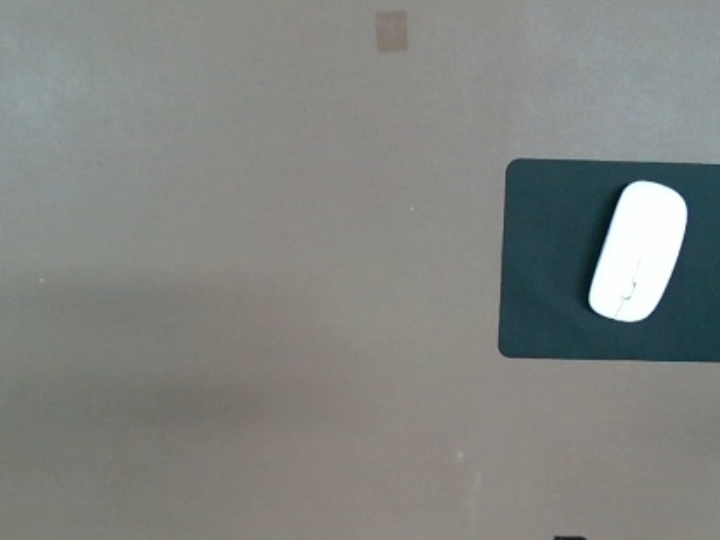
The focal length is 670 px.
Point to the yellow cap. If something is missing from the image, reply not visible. not visible
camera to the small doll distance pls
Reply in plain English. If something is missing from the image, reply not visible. not visible
